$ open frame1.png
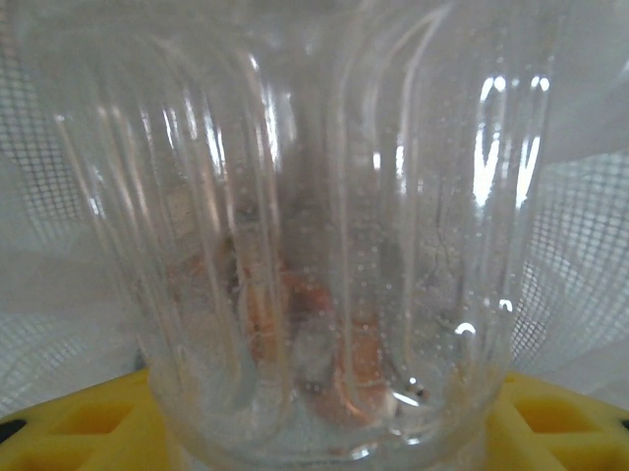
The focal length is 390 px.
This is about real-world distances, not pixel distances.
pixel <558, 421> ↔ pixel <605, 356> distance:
23.8 cm.
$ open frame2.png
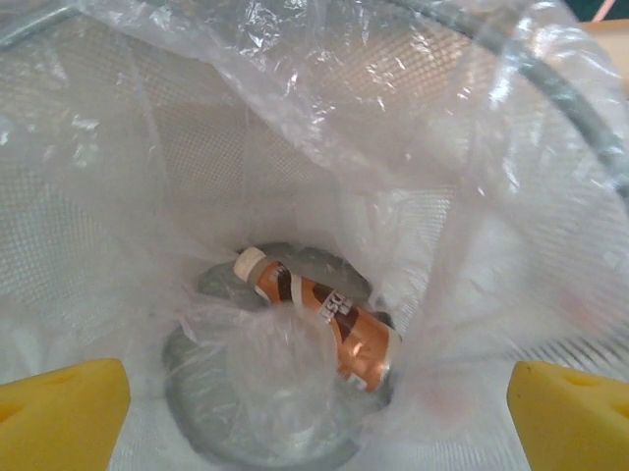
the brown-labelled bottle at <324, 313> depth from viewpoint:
32.1 cm.
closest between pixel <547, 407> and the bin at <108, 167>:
Pixel <547, 407>.
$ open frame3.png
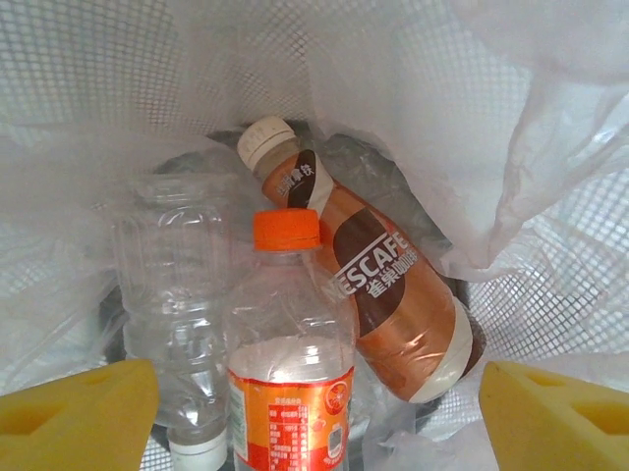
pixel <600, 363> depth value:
23.1 cm.
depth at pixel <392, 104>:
23.8 cm.
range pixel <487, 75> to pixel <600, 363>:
18.8 cm.
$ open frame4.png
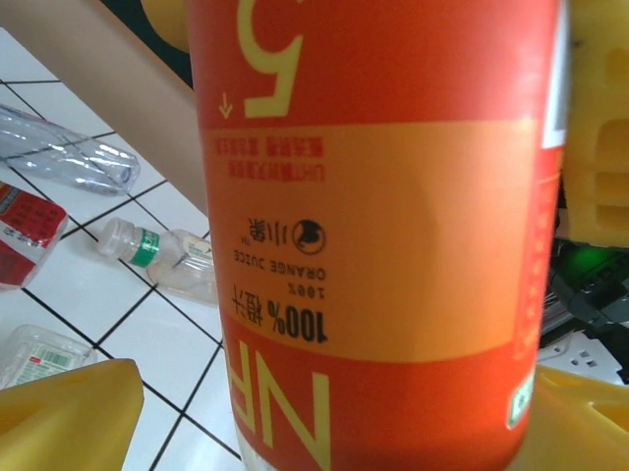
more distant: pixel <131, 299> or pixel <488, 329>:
Pixel <131, 299>.
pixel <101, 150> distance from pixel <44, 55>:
27.0 cm.
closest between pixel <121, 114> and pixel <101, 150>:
Pixel <101, 150>.
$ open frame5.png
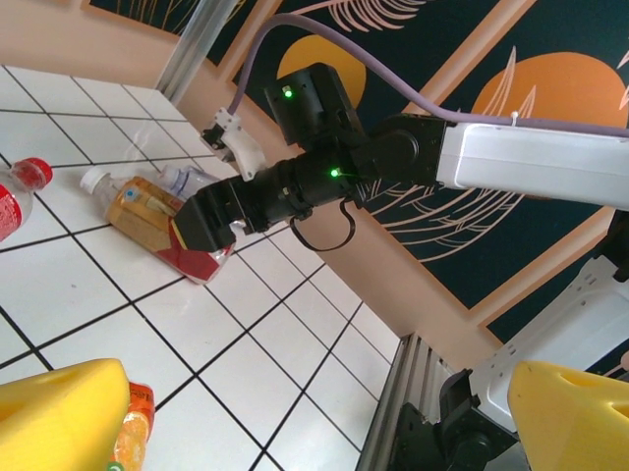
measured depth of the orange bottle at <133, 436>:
25.6 cm.
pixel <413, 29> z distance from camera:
65.7 cm.
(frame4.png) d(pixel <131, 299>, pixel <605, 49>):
42.8 cm.
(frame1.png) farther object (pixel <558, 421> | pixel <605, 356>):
Pixel <605, 356>.
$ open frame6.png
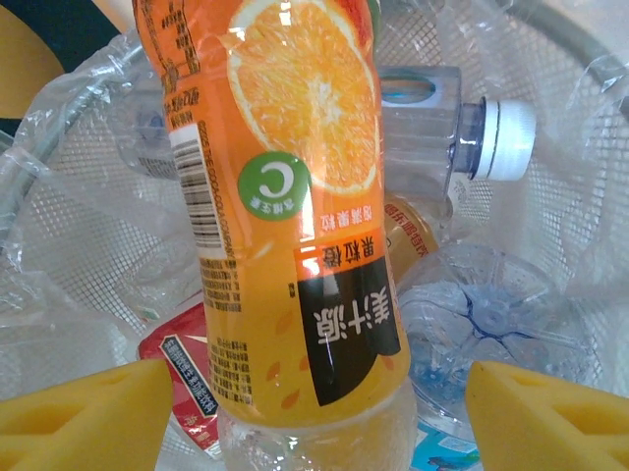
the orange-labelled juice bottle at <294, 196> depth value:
7.6 cm.
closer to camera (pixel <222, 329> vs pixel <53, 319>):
Pixel <222, 329>.
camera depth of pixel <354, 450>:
8.2 cm.
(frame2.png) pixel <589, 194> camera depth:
13.2 cm.
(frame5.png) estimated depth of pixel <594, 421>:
6.7 cm.
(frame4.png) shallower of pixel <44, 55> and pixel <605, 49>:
Pixel <605, 49>.
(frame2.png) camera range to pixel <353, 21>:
16.7 cm.
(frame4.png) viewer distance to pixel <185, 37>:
56.9 cm.
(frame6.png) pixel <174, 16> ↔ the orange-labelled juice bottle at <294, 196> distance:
4.1 cm.
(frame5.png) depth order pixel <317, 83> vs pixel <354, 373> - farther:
Pixel <354, 373>.
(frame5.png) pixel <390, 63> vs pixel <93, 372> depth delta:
60.2 cm.
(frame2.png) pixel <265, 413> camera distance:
32.4 cm.
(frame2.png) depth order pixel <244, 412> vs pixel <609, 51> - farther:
Pixel <609, 51>.
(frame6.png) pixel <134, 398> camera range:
7.7 cm.
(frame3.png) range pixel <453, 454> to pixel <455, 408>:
2.9 cm.
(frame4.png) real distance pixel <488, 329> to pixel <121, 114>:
68.9 cm.
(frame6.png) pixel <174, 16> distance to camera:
7.3 cm.
